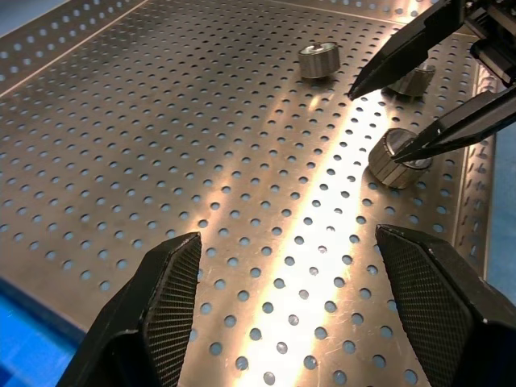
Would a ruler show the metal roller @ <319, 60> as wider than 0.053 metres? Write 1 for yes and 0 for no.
0

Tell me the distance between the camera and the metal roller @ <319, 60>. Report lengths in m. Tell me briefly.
Approximately 0.264 metres.

